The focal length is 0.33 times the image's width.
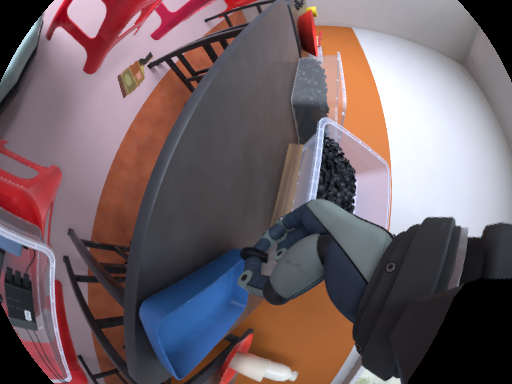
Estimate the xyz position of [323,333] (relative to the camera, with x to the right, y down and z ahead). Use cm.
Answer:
(25.2, 52.9, 43.3)

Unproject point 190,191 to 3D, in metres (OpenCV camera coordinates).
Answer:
(-0.053, 0.000, 0.129)

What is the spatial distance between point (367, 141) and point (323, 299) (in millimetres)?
668

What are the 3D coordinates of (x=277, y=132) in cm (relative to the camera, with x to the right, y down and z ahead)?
(4.3, -11.8, 31.7)

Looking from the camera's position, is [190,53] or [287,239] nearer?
[287,239]

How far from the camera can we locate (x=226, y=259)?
6.79 inches

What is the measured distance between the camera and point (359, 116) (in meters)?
0.647

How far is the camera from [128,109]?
0.581m

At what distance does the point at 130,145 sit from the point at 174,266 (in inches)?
32.33

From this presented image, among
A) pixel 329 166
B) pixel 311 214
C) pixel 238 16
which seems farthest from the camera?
pixel 238 16

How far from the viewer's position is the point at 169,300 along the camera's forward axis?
91mm

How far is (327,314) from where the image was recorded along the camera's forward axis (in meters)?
0.458

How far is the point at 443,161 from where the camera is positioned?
43.4 cm

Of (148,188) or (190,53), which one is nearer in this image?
(148,188)

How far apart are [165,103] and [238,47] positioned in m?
0.883

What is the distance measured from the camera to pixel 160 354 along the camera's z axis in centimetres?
7.2

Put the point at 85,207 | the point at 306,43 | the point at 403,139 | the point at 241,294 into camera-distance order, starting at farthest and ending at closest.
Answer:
the point at 403,139, the point at 85,207, the point at 306,43, the point at 241,294

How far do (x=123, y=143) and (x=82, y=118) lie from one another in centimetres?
25.7

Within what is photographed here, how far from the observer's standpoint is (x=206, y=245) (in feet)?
0.523

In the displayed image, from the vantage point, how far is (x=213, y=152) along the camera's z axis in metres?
0.148

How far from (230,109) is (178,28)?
1.161m

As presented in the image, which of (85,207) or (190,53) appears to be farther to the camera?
(190,53)

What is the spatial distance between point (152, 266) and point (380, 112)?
98.4cm
